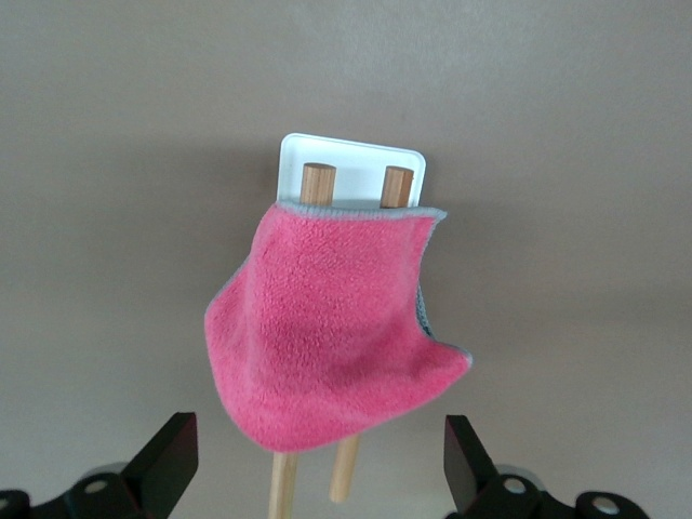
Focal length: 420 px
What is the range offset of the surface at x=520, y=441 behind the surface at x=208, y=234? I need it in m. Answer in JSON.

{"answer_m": 0.085}

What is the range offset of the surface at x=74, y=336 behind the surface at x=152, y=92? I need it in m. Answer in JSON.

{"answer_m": 0.073}

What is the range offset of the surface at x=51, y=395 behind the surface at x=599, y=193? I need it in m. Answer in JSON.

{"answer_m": 0.067}

